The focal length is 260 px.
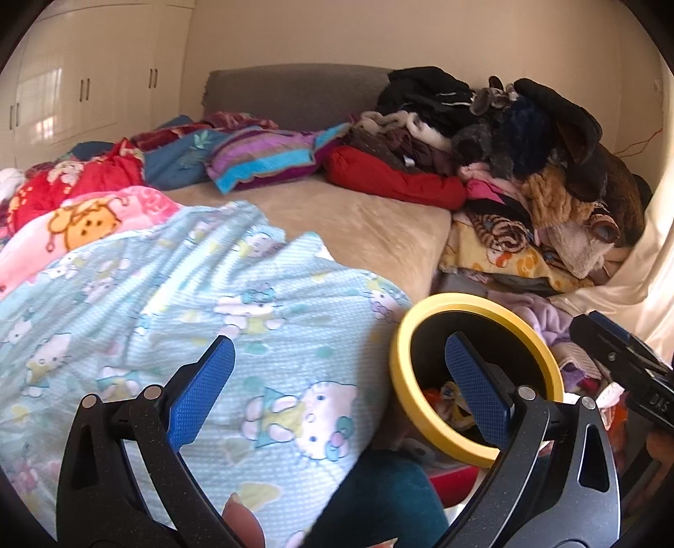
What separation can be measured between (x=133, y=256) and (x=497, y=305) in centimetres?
64.8

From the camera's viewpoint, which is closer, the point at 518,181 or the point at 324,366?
the point at 324,366

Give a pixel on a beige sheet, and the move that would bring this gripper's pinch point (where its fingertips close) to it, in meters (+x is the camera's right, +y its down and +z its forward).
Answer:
[371,219], offset (0.090, -0.163, 0.536)

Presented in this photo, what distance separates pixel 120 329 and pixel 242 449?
225mm

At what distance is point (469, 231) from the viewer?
32.37 inches

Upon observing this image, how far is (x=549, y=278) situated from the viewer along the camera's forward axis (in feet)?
2.226

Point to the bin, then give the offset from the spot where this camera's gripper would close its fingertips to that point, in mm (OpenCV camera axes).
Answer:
[472,299], offset (217, 15, 243)

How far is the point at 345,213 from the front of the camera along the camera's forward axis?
0.673m

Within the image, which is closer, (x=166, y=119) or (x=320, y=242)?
(x=320, y=242)

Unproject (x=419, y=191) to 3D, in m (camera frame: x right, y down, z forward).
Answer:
(0.279, -0.259, 0.818)

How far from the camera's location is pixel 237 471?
6.32 inches

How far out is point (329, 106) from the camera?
1369mm

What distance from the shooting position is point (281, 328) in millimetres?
315

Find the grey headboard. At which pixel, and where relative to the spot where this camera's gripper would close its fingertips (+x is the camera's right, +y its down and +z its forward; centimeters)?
(294, 93), offset (-27.9, -119.0, 128.8)

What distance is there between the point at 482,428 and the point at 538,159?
933mm

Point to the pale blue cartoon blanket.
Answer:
[169, 304]

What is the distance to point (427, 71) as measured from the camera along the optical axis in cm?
87.0

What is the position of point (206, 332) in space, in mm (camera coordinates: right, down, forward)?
(-162, 79, 287)

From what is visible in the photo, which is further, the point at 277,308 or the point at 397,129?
the point at 397,129

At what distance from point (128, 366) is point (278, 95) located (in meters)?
1.808

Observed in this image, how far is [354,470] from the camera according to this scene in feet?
0.757
